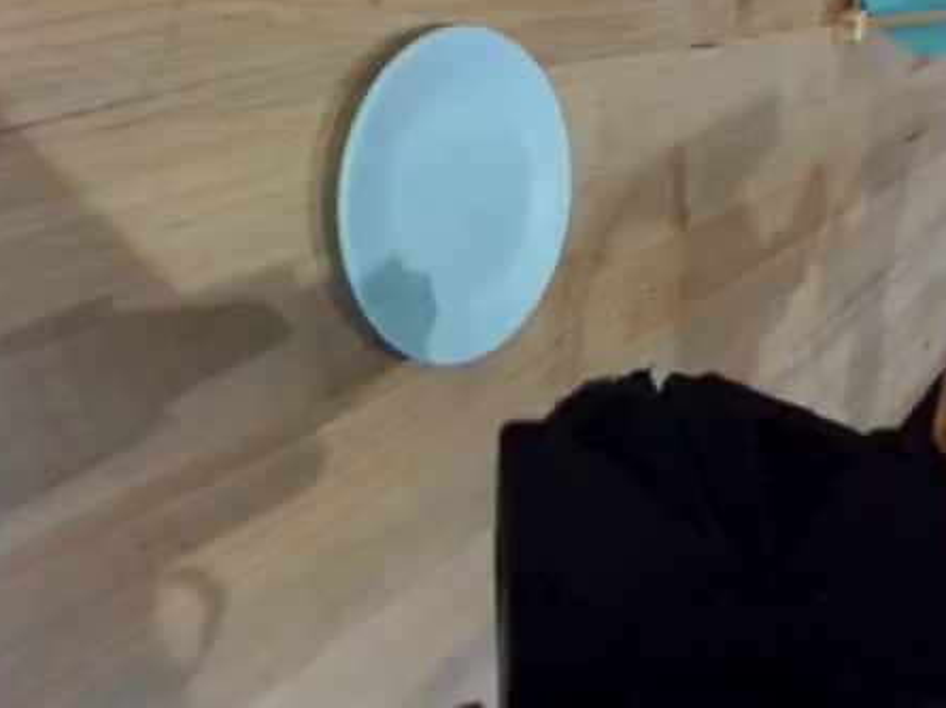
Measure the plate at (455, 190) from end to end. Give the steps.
Physical size ≈ 11.3 cm
Opposite edges: (445, 26), (445, 364)
Size in pixels = 364 − 26 = 338 px
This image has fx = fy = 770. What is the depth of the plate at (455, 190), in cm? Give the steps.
Depth = focal length × physical size / size in pixels = 770 × 11.3 / 338 = 25.7 cm
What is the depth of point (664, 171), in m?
0.379
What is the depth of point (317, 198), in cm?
23.2
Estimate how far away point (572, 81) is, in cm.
31.1
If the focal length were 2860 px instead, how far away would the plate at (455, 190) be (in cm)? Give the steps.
Depth = focal length × physical size / size in pixels = 2860 × 11.3 / 338 = 95.6 cm
